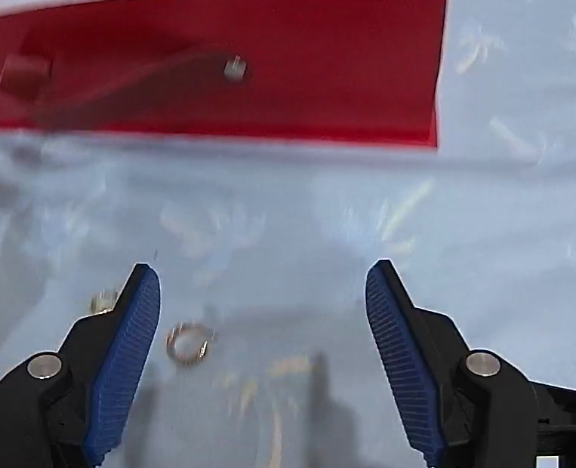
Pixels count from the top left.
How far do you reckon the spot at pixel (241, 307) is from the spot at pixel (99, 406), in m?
Roughly 0.122 metres
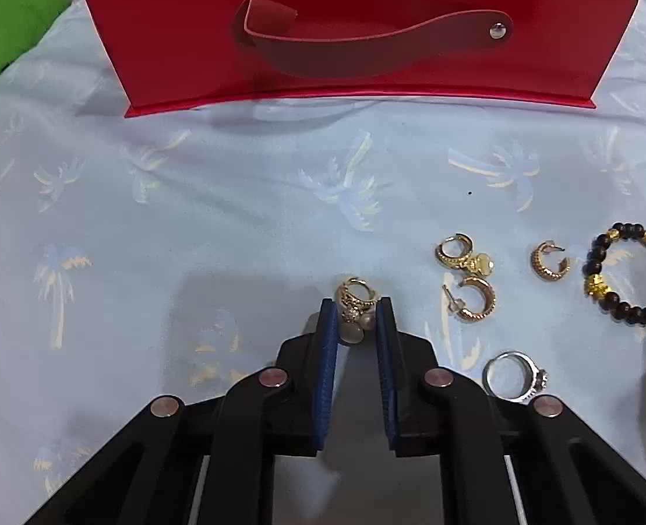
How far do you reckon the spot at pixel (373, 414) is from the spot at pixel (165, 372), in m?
Roughly 0.079 metres
